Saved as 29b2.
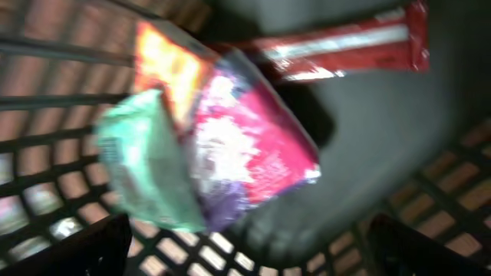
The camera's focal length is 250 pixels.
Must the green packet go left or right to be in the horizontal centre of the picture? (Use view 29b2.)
right
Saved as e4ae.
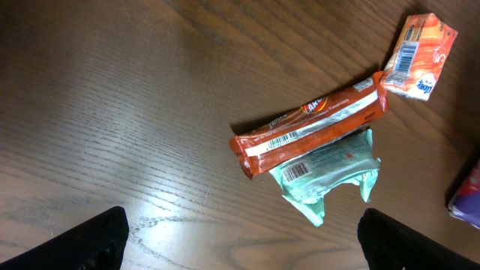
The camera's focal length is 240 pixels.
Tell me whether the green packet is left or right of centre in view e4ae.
right
